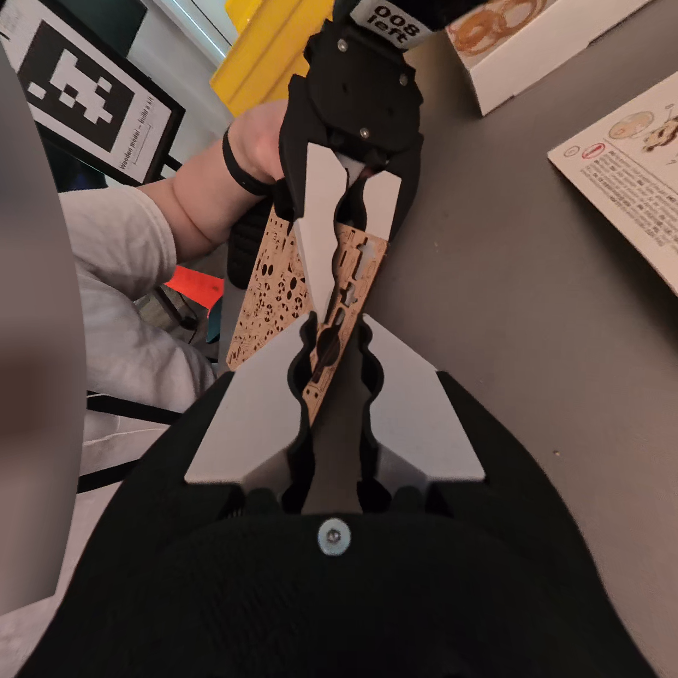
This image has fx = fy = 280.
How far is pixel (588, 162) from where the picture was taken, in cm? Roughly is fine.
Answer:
14
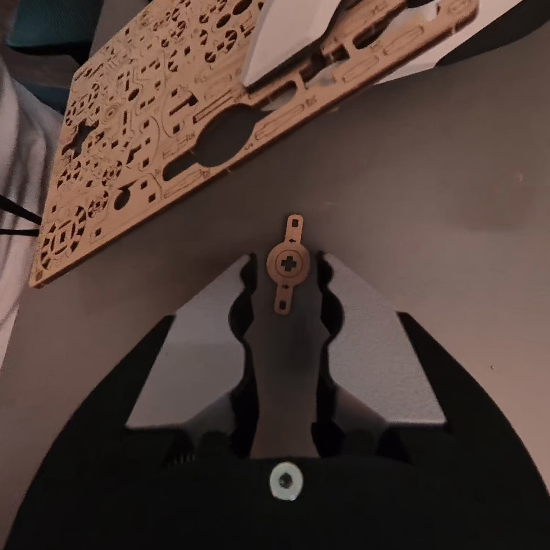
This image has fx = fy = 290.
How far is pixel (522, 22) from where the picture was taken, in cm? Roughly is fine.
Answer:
10
